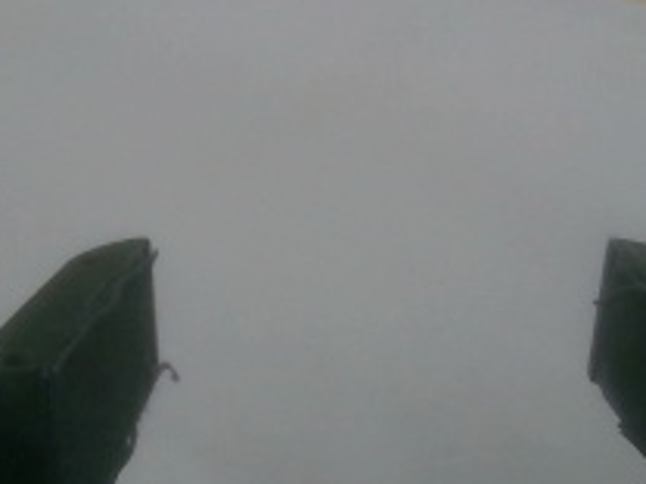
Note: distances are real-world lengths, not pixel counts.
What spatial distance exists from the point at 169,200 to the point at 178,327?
0.059 m

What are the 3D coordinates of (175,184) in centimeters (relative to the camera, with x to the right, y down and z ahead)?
(-5.3, -2.1, 24.0)

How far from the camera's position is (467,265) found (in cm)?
21.5

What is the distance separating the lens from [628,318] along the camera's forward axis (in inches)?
3.51

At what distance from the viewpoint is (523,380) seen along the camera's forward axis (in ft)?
0.596

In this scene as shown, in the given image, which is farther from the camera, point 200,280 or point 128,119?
point 128,119

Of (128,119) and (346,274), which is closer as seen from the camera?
(346,274)

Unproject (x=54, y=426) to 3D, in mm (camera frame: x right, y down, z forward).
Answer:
(-26, 18, 65)

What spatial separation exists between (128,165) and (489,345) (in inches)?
5.64

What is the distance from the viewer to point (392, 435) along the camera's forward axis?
167 mm

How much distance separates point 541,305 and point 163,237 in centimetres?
12.0

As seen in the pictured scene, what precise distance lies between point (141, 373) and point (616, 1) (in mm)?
388

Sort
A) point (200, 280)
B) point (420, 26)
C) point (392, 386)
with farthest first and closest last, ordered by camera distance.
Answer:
1. point (420, 26)
2. point (200, 280)
3. point (392, 386)

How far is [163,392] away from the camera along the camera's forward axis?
6.84 inches

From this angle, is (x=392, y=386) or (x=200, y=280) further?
(x=200, y=280)

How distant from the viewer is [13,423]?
0.065 metres

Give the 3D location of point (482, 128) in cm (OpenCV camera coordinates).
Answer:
(6.6, -4.7, 27.8)

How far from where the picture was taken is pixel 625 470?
163 mm

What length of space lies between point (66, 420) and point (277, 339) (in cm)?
12.3

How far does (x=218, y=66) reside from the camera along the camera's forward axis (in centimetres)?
30.9

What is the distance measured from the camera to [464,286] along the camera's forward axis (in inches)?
8.18

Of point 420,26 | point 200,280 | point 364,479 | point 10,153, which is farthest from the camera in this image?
point 420,26

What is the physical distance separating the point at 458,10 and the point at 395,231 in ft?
0.642
